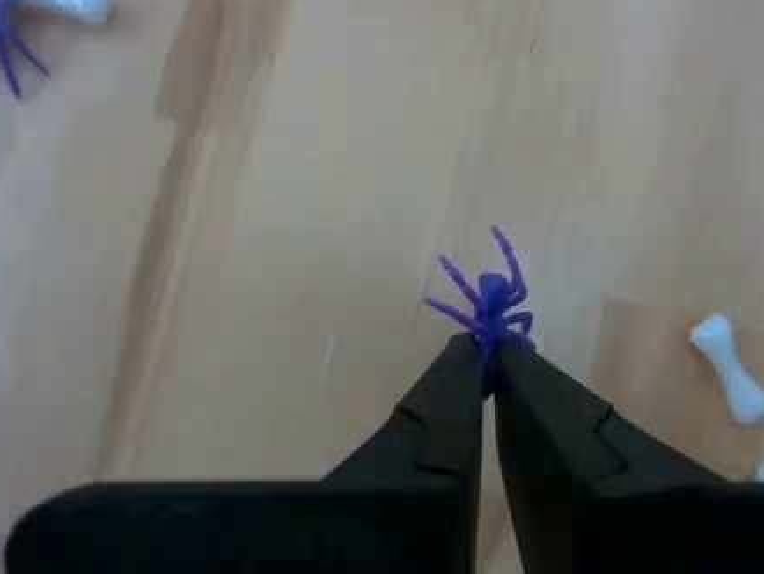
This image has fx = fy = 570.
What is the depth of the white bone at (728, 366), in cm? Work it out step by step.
Actual size ≈ 2.6 cm
Endpoints: (703, 321), (759, 421)
Size in the image = √((759 − 703)² + (421 − 321)²) = 115 px
Distance from the camera = focal length × actual size ÷ size in the image = 570 × 2.6 ÷ 115 = 12.9 cm
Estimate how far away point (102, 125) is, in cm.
12.6
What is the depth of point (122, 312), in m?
0.12
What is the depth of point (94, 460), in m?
0.12
